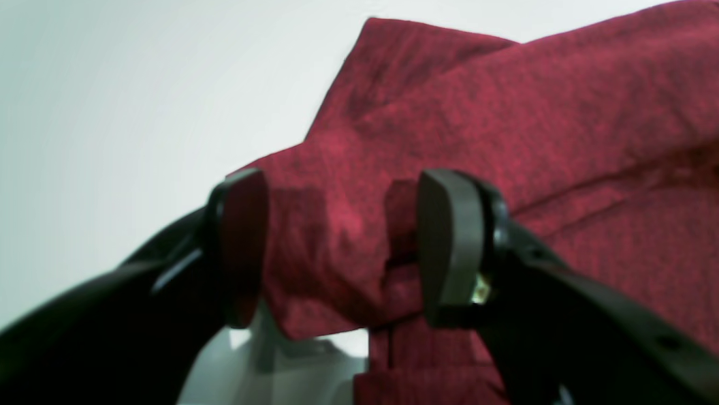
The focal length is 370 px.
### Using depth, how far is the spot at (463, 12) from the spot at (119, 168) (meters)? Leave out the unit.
0.154

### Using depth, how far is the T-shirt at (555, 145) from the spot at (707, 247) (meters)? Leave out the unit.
0.066

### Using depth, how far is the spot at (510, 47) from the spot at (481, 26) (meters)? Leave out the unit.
0.022

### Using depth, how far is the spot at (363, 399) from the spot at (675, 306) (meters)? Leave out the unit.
0.110

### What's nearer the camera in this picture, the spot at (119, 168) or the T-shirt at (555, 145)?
T-shirt at (555, 145)

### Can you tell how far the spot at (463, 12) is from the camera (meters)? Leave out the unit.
0.155

